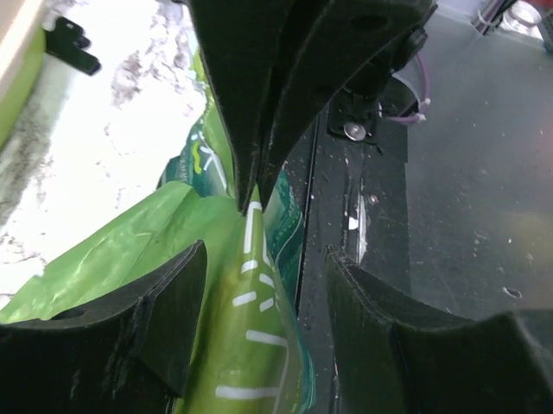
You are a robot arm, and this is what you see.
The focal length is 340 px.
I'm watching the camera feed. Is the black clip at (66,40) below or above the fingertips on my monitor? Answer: above
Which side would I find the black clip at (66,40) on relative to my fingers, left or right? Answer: left
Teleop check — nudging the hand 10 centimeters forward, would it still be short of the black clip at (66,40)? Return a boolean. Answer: true
